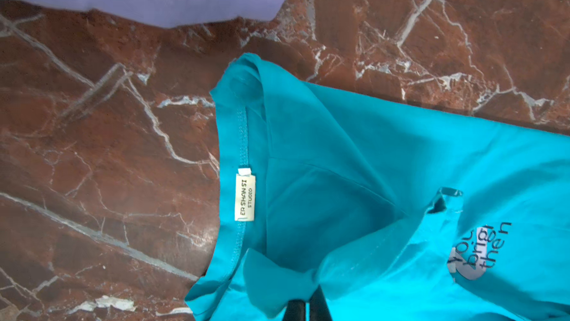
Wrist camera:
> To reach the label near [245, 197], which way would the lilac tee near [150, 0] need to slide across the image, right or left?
Right.
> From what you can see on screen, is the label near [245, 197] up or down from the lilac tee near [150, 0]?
Down.
